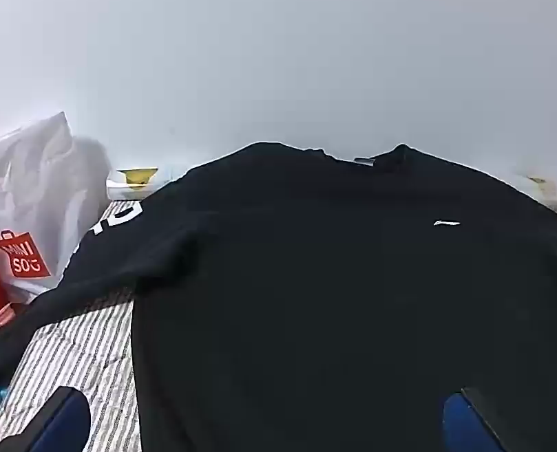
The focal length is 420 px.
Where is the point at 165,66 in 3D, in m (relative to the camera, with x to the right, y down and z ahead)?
(-0.185, -0.269, 0.656)

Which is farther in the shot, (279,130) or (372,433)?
(279,130)

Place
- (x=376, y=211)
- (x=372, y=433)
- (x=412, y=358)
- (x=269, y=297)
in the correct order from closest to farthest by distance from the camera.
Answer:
(x=372, y=433)
(x=412, y=358)
(x=269, y=297)
(x=376, y=211)

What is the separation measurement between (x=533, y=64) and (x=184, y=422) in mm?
800

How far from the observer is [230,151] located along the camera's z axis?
73.0cm

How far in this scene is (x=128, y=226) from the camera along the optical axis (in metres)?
0.587

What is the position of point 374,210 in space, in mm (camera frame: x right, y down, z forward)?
(143, -25, 628)

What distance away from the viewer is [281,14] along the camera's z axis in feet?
2.048

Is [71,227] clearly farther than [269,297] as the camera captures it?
Yes

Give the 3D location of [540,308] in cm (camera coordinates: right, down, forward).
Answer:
(32.2, 9.3, 44.3)

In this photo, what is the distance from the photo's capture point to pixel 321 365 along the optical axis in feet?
1.248

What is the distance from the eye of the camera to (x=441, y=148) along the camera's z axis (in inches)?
29.36

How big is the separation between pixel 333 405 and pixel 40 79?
27.63 inches

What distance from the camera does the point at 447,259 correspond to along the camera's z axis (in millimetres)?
534

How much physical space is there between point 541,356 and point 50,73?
2.750 feet

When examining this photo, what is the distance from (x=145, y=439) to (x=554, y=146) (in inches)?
34.44

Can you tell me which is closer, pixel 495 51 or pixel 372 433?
pixel 372 433

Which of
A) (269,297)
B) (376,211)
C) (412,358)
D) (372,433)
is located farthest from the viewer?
(376,211)

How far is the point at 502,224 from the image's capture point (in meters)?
0.615

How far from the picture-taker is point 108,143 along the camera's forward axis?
2.327 ft

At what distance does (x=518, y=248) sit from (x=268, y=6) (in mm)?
530

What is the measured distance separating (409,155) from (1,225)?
0.703 m

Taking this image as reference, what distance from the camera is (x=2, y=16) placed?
0.576 m
